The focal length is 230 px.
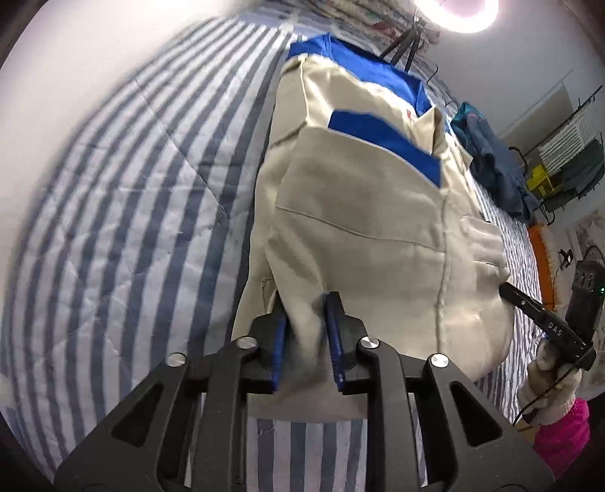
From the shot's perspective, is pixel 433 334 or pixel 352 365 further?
pixel 433 334

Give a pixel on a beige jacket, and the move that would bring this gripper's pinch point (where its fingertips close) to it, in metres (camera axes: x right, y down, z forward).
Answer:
(371,211), offset (0.039, -0.052, 0.001)

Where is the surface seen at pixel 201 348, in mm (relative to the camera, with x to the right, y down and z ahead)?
(-65, 68, 126)

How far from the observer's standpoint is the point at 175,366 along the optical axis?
0.198 feet

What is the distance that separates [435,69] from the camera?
1145 mm

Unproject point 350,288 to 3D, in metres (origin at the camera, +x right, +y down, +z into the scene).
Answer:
(0.027, 0.027, 0.131)

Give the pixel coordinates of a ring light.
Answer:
(458, 11)

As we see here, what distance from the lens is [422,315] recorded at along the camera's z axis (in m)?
0.149

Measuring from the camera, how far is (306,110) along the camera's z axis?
0.167 meters

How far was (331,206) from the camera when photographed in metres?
0.127

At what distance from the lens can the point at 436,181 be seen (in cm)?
15.5

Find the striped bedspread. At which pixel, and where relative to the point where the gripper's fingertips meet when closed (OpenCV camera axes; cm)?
(125, 211), offset (-13.7, -5.7, 0.9)

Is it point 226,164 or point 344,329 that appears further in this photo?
point 226,164

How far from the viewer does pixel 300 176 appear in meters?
0.125

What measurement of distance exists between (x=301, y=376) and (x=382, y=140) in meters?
0.149

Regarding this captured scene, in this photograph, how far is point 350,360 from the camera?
0.072m

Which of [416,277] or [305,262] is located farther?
[416,277]

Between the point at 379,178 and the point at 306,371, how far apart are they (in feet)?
0.374

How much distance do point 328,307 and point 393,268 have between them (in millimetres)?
59

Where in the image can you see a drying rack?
[567, 151]

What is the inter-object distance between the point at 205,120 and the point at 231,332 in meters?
0.180
